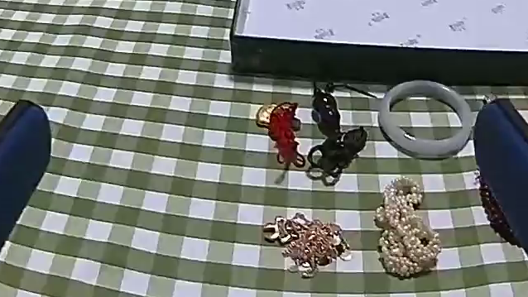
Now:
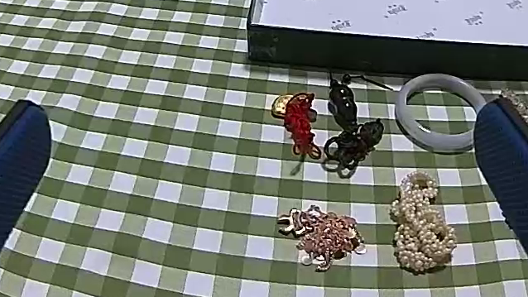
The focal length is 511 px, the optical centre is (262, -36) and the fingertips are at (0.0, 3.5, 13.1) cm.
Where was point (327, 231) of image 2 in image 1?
[311, 238]
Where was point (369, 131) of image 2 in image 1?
[353, 139]
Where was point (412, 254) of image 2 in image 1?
[397, 259]
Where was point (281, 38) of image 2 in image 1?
[265, 48]
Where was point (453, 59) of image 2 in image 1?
[436, 65]
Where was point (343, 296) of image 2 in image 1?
out of view
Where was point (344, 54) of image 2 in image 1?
[328, 63]
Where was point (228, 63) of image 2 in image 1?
[213, 74]
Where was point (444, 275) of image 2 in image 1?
[429, 279]
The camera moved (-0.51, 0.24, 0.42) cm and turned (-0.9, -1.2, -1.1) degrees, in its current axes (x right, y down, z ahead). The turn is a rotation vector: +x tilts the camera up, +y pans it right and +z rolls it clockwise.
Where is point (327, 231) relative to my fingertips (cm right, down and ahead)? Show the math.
Match in image 1: (311, 238)
Lens distortion: too large to triangulate
Depth by eye ≈ 25.4 cm
Right of the camera ≈ 3.6 cm
Down from the camera ≈ 14.8 cm
Offset = (right, down, depth) - fingertips = (3.6, 14.8, 25.4) - (0.0, 3.5, 13.1) = (3.6, 11.3, 12.3) cm
Would the fingertips close on that exact spot? no
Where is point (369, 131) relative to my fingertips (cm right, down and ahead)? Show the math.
Match in image 1: (353, 139)
Lens distortion: too large to triangulate
Depth by eye ≈ 30.9 cm
Right of the camera ≈ 6.8 cm
Down from the camera ≈ 10.7 cm
Offset = (right, down, depth) - fingertips = (6.8, 10.7, 30.9) - (0.0, 3.5, 13.1) = (6.8, 7.2, 17.8) cm
Would the fingertips close on that exact spot? no
